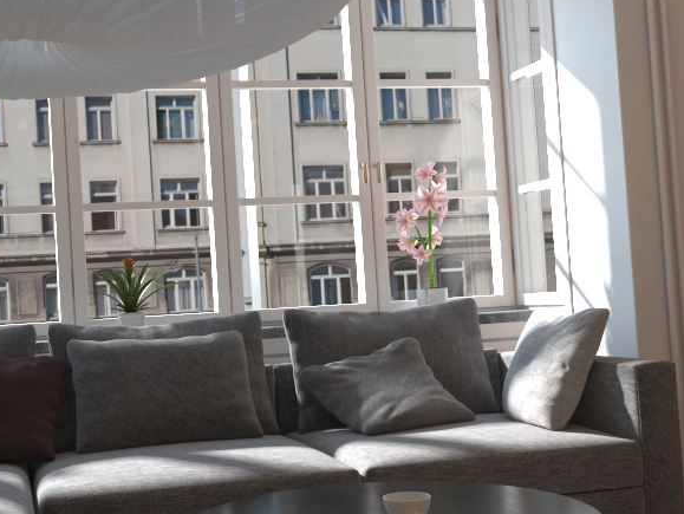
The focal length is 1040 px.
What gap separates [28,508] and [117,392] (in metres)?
0.88

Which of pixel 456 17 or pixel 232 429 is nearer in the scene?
pixel 232 429

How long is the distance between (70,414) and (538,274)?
2772 centimetres

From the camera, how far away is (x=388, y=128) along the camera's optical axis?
54.8 m

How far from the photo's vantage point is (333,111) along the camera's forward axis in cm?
5519

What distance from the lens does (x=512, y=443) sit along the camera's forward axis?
341 cm

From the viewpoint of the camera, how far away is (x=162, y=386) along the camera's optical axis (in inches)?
144

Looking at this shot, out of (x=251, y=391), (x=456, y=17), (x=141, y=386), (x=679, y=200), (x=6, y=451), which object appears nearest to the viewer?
(x=6, y=451)

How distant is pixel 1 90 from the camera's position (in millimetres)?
2355

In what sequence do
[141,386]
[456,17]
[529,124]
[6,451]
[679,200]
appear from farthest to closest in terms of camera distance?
[456,17] > [529,124] > [679,200] > [141,386] > [6,451]

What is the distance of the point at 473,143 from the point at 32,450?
51790 millimetres

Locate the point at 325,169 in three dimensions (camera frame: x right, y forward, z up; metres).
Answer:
(-0.89, 55.11, 4.60)

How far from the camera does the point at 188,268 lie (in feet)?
189

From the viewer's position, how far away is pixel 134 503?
9.66 feet

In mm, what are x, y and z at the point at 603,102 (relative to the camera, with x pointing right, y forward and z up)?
(1041, 4293, 620)

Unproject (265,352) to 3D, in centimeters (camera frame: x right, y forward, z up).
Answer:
(-32, 433, -40)

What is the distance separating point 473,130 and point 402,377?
51256mm

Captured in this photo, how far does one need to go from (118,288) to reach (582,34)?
7.20ft

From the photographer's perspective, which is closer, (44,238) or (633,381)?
(633,381)

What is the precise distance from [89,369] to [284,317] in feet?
2.73

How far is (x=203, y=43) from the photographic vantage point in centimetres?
209

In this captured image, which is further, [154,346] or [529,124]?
[529,124]

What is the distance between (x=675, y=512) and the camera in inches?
138
